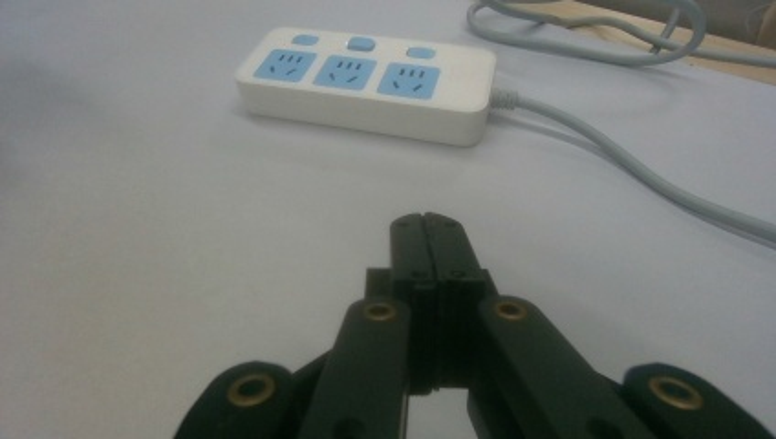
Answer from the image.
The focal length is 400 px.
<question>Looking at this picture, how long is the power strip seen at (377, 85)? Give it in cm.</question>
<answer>16.3 cm end to end.</answer>
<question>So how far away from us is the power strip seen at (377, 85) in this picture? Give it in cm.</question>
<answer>Around 24.8 cm.</answer>
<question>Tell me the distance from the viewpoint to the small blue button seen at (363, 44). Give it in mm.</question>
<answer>271 mm, roughly.</answer>
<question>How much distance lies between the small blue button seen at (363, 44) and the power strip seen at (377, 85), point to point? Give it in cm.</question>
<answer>Close to 4.4 cm.</answer>
